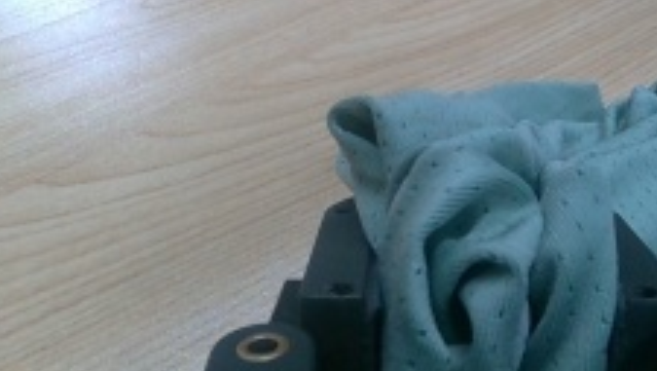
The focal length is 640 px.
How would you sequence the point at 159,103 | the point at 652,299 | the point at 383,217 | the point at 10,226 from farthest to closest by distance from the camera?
the point at 159,103 → the point at 10,226 → the point at 383,217 → the point at 652,299

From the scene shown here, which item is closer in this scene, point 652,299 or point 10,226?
point 652,299

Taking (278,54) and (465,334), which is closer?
(465,334)

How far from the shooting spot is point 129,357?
14.8 cm

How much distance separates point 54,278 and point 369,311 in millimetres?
108

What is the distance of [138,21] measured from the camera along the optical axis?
217 mm

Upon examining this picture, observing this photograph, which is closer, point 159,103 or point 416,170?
point 416,170

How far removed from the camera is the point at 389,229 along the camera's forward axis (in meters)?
0.087

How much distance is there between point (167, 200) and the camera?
174 mm

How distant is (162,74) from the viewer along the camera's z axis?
202 mm

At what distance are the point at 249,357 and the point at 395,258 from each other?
0.023 metres

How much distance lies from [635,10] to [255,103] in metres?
0.146

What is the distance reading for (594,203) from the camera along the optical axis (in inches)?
3.34

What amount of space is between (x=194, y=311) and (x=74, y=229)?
40 mm

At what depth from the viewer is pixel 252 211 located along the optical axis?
0.564 feet

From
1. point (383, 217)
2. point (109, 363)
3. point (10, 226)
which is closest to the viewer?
point (383, 217)

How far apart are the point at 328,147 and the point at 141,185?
0.169ft

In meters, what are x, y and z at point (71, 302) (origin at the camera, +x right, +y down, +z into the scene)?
(-0.059, 0.028, 0.156)

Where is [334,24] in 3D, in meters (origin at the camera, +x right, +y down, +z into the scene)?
(0.003, -0.054, 0.218)

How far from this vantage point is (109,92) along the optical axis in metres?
0.198

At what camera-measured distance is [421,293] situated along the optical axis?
0.264ft

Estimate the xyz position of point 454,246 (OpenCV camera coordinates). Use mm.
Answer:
(17, 8, 84)

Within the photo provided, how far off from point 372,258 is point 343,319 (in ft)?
0.047
